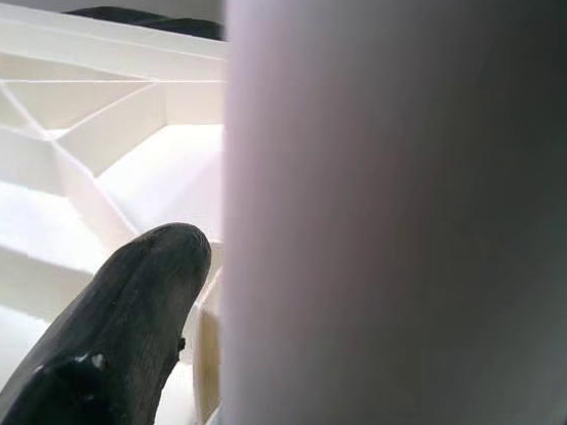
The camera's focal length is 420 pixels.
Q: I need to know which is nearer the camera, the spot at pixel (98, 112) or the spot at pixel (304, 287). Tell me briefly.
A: The spot at pixel (304, 287).
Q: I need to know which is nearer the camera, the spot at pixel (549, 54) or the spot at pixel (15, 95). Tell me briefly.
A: The spot at pixel (549, 54).
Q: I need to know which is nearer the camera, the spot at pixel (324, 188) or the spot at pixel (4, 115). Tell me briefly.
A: The spot at pixel (324, 188).
